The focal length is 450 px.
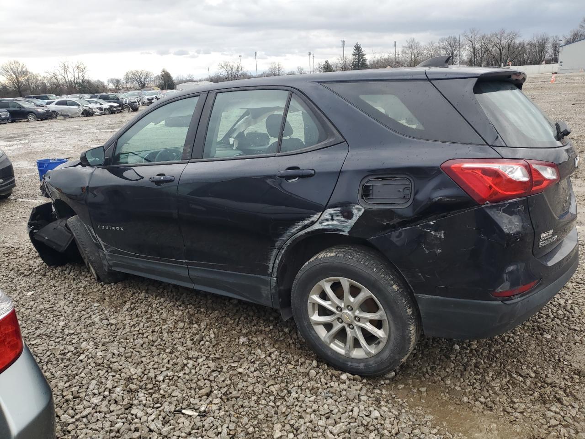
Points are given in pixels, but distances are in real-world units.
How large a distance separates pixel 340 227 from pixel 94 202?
7.73ft

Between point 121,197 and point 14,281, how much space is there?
1.88 meters

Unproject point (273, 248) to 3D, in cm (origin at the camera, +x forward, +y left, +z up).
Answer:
(284, 12, -18)

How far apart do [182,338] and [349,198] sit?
1710 millimetres

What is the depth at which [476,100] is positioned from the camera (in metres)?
2.34

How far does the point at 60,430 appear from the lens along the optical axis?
8.06 ft

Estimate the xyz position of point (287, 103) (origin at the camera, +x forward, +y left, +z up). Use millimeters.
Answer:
(2889, 34, 747)

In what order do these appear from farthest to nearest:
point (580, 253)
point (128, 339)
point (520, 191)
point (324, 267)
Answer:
point (580, 253), point (128, 339), point (324, 267), point (520, 191)

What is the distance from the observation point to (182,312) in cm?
367

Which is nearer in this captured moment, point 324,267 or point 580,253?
point 324,267

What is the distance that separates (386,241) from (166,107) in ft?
7.00

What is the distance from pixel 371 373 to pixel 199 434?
3.36ft

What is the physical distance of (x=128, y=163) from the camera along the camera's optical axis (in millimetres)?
3641

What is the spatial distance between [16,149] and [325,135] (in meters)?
17.3

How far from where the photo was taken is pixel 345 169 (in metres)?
2.48

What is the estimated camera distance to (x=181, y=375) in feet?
9.42

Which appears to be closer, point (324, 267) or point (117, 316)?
point (324, 267)

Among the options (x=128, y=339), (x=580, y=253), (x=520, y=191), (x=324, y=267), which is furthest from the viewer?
(x=580, y=253)

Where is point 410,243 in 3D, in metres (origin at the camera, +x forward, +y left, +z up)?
(2.32, -0.61, -0.12)

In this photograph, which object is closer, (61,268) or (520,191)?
(520,191)

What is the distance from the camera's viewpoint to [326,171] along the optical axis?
254cm

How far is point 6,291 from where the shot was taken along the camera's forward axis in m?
4.27

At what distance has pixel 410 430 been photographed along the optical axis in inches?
91.6
